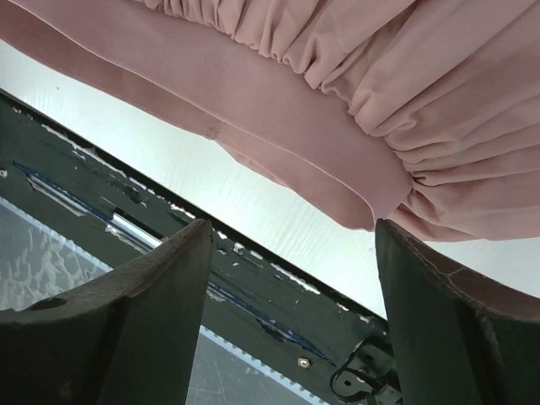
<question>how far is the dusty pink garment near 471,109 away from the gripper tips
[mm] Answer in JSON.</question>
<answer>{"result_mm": 113}</answer>
